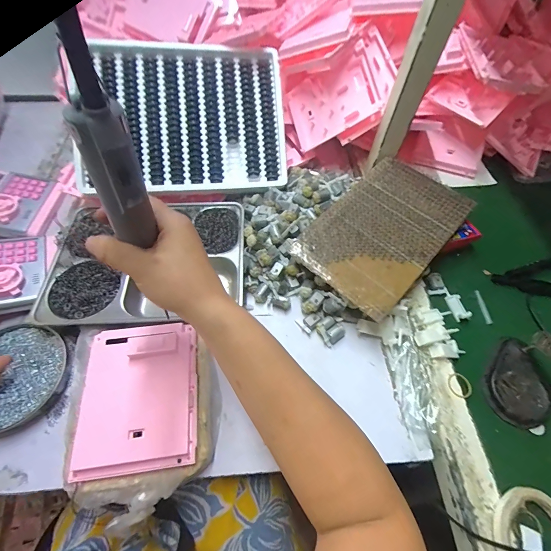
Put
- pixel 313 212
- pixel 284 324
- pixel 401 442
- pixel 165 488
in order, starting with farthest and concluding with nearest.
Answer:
pixel 313 212
pixel 284 324
pixel 401 442
pixel 165 488

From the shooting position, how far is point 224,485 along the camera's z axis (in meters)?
0.398

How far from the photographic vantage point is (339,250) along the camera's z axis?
0.444 metres

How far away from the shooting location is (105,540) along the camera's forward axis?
0.379 meters

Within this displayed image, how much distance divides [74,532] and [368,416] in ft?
1.341

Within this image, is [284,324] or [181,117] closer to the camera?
[284,324]

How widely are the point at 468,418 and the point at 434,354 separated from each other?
0.082 m

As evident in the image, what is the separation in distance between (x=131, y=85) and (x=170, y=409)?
0.505 metres

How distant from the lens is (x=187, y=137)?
522 mm

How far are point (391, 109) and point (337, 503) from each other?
1.694 ft

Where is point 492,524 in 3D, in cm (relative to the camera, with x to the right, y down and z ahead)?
(23.1, 26.4, 32.4)

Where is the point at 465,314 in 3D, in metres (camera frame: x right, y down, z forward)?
(0.279, 0.056, 0.446)

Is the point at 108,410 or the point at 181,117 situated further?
the point at 181,117

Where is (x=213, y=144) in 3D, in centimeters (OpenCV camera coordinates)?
(-10.8, -22.9, 53.2)

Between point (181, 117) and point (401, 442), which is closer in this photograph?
point (401, 442)

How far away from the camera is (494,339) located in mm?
439

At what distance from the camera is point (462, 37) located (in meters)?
0.548

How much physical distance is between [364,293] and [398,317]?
64mm

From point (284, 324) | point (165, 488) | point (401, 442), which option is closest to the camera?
point (165, 488)

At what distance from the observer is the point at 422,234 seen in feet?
1.504

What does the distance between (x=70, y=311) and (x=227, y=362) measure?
0.956ft

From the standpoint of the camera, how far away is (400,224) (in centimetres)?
47.1

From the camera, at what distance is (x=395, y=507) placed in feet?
0.743
